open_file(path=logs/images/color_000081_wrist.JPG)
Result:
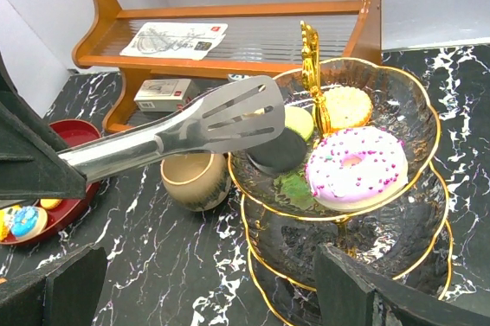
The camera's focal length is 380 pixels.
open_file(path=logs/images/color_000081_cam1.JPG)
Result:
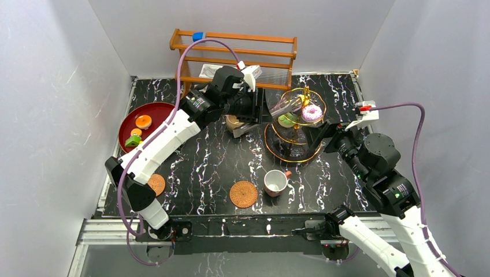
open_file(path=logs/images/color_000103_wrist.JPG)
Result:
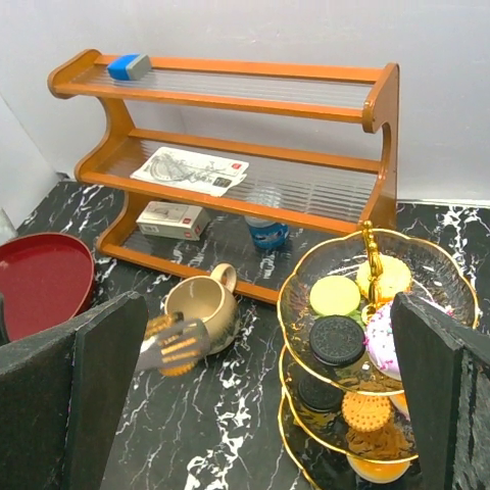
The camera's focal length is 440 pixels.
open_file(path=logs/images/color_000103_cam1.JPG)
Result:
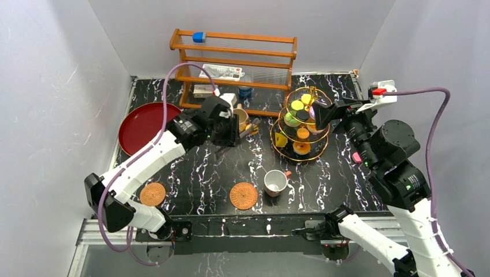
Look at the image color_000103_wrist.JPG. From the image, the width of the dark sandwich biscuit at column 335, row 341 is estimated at 0.04 m.
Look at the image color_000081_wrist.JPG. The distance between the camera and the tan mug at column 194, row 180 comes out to 0.52 m.
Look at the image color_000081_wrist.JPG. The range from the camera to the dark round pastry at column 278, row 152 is 0.29 m.
